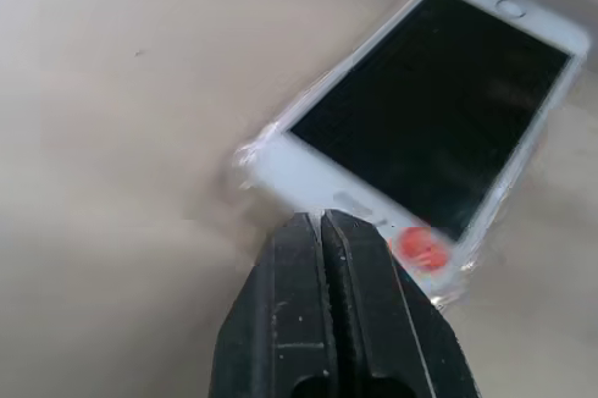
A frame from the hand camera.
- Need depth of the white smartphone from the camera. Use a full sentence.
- Judging by eye, the white smartphone is 0.129 meters from the camera.
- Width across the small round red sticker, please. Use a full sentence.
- To grasp the small round red sticker, the gripper must open about 0.011 meters.
